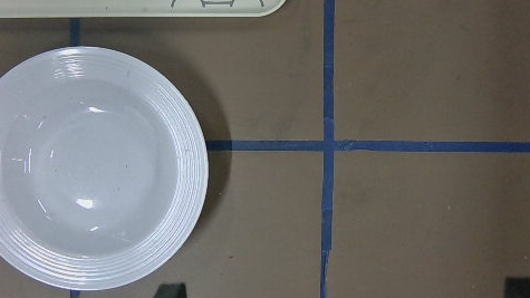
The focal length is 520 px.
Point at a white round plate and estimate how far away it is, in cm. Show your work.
Pixel: (85, 169)
Endpoints: (84, 47), (84, 290)
Span in pixels = 290 - 47 = 243 px
Actual span ≈ 22.4 cm
Distance from the camera = focal length × actual span / span in pixels = 520 × 22.4 / 243 = 47.9 cm
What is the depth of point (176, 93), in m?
0.47
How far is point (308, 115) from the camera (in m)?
0.51
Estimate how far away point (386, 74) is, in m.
0.50
